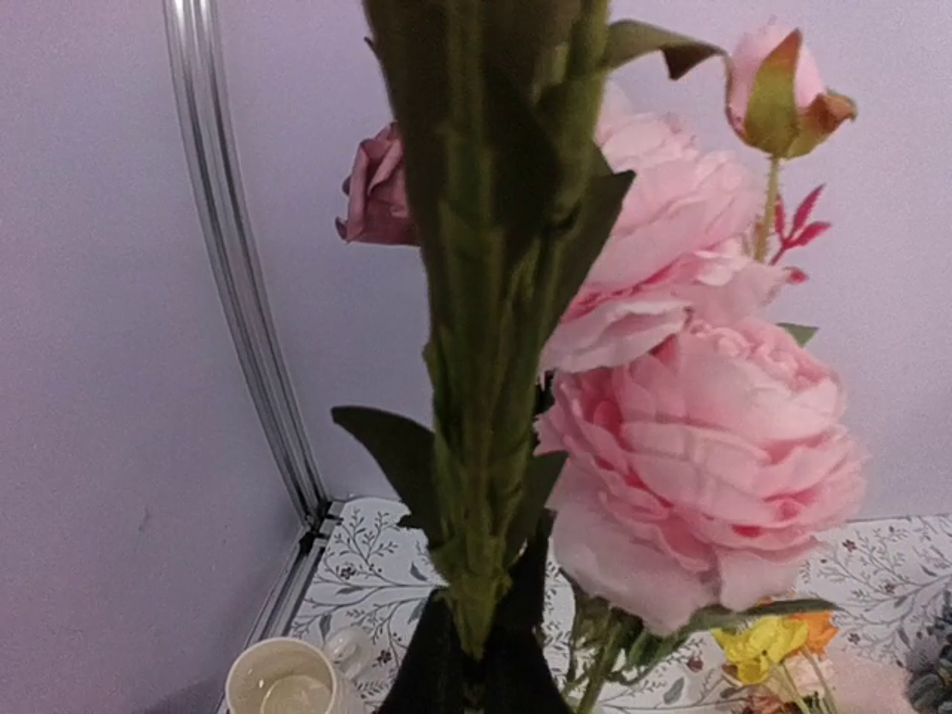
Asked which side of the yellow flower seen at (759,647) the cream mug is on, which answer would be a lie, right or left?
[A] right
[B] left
[A]
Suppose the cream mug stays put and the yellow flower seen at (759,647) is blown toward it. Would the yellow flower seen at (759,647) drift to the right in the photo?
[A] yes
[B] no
[B]
